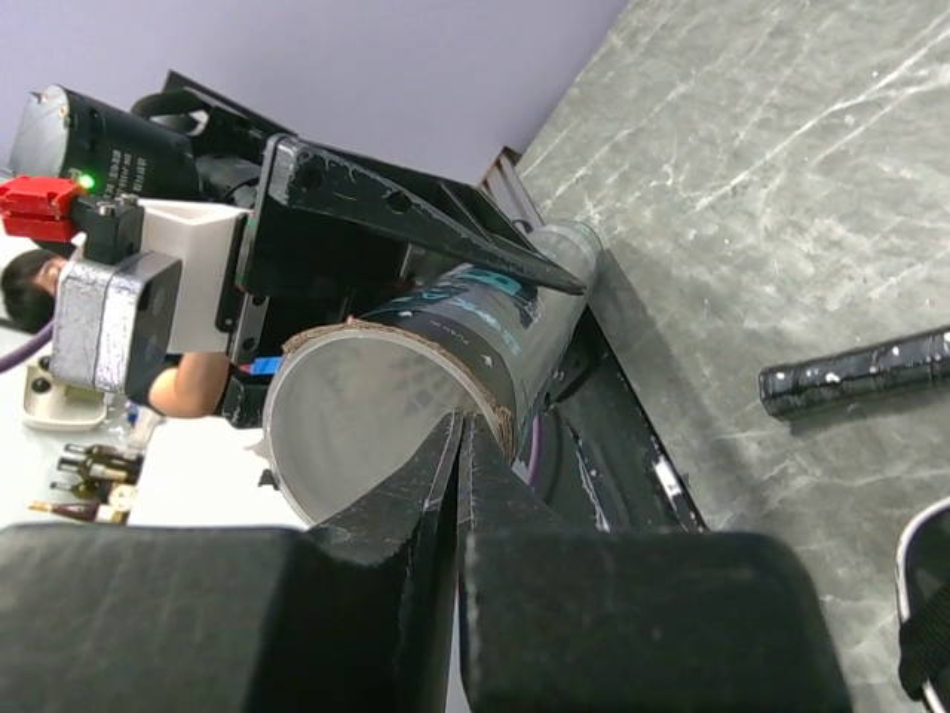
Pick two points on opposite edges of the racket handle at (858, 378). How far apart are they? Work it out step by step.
Physical size ≈ 2.2 cm
Edges: (852, 351), (862, 396)
Size in the image = √((862 - 852)² + (396 - 351)²) = 46 px
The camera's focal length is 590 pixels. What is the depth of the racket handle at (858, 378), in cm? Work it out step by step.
Distance = focal length × physical size / size in the image = 590 × 2.2 / 46 = 28.2 cm
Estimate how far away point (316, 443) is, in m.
0.16
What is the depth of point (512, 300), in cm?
21.0
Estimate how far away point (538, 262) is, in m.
0.24
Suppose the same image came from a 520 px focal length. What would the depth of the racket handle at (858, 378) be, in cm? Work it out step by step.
Distance = focal length × physical size / size in the image = 520 × 2.2 / 46 = 24.9 cm
